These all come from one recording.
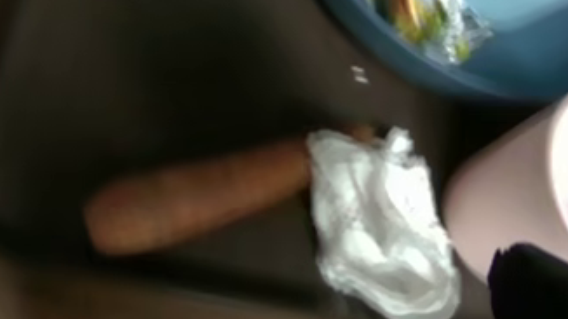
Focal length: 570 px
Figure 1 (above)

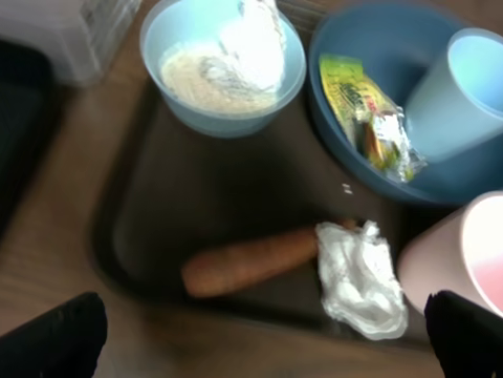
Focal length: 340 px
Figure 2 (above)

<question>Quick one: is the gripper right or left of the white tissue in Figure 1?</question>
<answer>Left.</answer>
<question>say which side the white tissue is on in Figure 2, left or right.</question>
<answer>Right.</answer>
